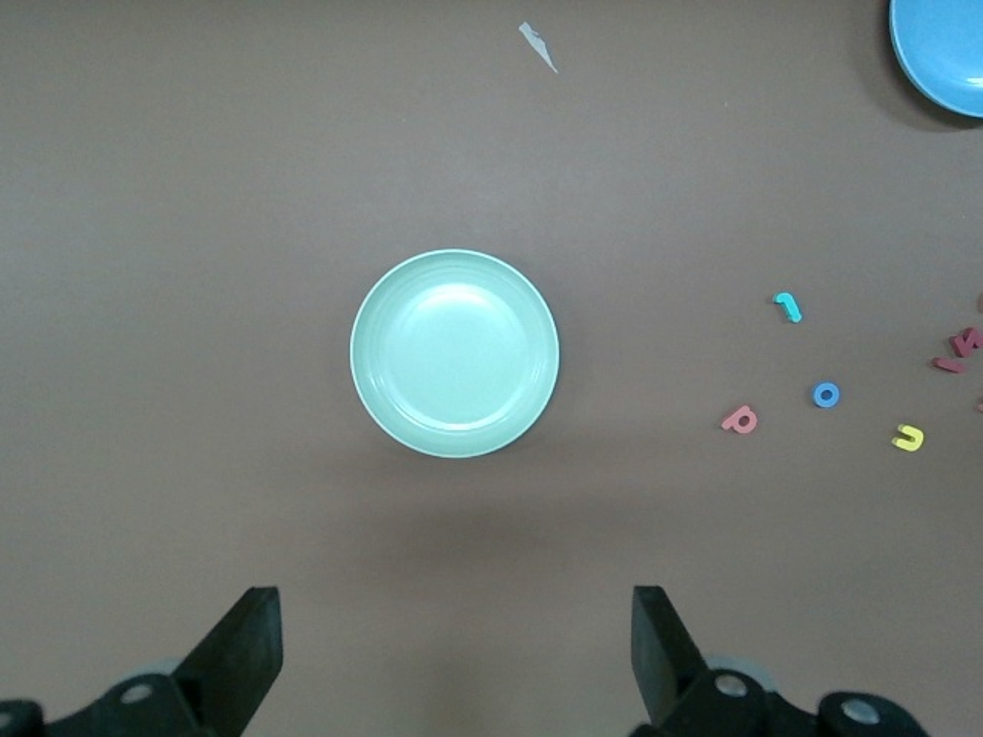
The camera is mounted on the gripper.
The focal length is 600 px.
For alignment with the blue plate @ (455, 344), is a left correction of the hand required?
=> Yes
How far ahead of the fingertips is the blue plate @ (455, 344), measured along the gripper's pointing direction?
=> Looks like 42.4 cm.
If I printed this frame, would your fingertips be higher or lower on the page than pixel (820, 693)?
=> In the frame, the fingertips appear higher than pixel (820, 693).
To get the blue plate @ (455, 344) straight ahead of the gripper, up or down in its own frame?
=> Move up.
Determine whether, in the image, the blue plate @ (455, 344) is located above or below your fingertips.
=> In the image, the blue plate @ (455, 344) is above the fingertips.
